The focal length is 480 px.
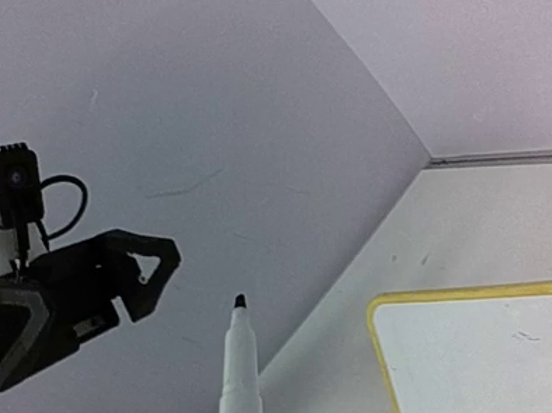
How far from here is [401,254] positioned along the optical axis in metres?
0.693

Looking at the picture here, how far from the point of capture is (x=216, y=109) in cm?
70.5

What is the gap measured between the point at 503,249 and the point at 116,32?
23.28 inches

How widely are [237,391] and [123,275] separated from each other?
9.37 inches

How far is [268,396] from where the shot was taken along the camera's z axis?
64.5cm

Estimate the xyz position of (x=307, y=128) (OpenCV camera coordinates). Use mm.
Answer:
(51, -126, 771)

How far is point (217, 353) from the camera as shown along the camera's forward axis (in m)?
0.702

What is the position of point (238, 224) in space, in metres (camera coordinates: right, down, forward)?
(-0.055, 0.027, 0.719)

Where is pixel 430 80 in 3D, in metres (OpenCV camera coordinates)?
(0.248, -0.204, 0.733)

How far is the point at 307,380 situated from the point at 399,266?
20.6 cm

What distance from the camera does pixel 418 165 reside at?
875 mm

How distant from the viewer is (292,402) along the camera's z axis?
601 mm

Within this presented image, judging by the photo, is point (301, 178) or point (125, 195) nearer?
point (125, 195)

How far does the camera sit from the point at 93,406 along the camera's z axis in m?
0.619

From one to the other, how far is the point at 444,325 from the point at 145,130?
1.702 ft

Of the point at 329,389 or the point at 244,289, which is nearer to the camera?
the point at 329,389

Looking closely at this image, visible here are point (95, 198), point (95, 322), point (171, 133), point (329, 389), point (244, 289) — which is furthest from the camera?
point (244, 289)

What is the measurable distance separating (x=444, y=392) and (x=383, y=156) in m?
0.608

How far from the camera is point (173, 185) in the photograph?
675mm

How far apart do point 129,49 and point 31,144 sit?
0.633 ft

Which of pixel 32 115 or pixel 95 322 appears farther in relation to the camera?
pixel 32 115

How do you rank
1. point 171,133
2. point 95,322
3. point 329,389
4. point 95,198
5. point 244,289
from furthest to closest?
point 244,289
point 171,133
point 95,198
point 329,389
point 95,322

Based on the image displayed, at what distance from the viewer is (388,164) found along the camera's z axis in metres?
0.844
